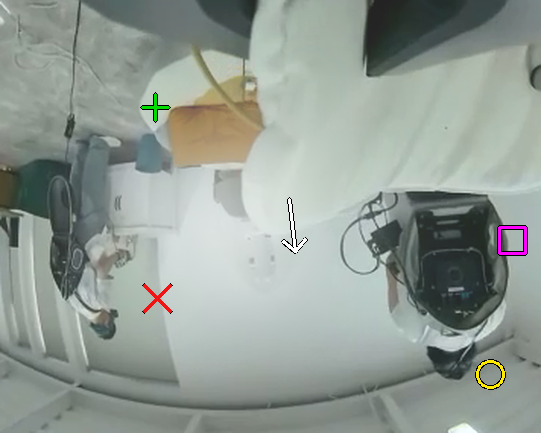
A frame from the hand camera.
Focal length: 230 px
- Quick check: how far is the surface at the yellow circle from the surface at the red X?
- Around 12 feet
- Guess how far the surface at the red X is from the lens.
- Around 8 feet
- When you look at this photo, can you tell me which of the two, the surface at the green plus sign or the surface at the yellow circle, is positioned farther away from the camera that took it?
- The surface at the yellow circle
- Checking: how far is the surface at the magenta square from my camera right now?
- Around 6 feet
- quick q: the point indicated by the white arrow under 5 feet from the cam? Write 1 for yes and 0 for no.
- 0
